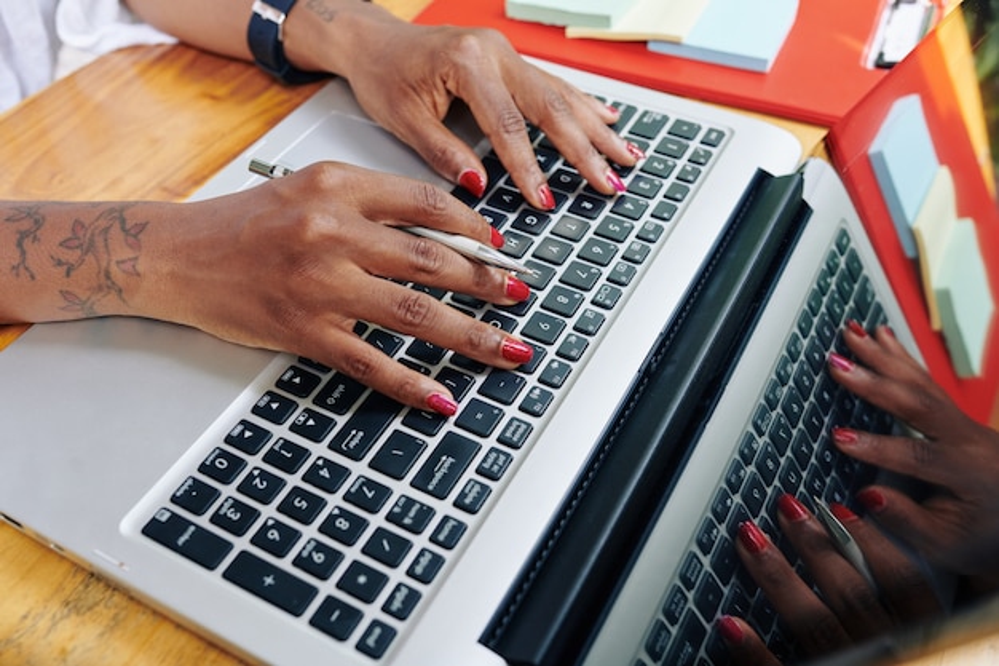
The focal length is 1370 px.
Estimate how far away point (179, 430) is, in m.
0.636
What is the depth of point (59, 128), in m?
0.813
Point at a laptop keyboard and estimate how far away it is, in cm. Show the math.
Pixel: (401, 468)
Edges: (243, 588), (717, 128)
Size in pixels = sqrt((717 - 243)^2 + (588 - 128)^2) = 661 px
True size: about 30.0 cm
Distance = focal length * true size / size in pixels = 1370 * 30.0 / 661 = 62.2 cm
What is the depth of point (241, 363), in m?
0.669
